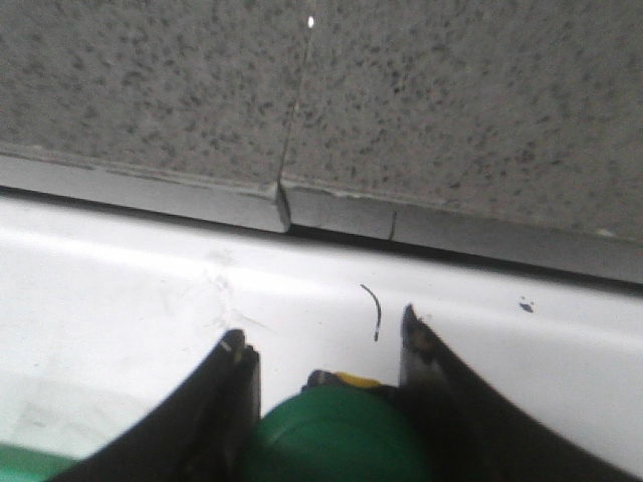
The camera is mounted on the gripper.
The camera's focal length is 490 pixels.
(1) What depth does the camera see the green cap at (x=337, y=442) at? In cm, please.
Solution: 8.8
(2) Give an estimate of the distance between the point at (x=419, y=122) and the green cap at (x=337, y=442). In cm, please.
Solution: 10.3
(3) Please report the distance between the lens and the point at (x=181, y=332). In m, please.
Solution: 0.233
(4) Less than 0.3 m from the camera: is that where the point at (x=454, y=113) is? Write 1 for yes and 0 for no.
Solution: 1
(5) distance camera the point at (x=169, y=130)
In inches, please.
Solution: 6.2
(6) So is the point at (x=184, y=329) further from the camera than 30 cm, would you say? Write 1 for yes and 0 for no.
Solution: 0
